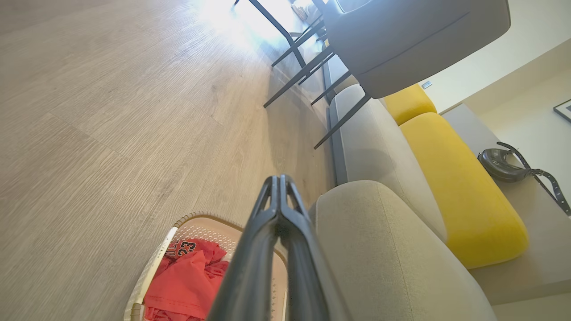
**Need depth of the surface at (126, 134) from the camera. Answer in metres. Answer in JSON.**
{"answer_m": 0.531}

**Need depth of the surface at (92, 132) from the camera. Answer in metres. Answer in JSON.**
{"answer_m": 0.475}

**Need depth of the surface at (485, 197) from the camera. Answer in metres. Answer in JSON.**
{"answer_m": 1.146}

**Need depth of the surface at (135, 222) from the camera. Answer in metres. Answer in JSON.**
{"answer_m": 0.447}

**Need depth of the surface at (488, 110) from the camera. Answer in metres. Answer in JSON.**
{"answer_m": 2.009}

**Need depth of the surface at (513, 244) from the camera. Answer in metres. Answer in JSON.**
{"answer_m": 1.034}

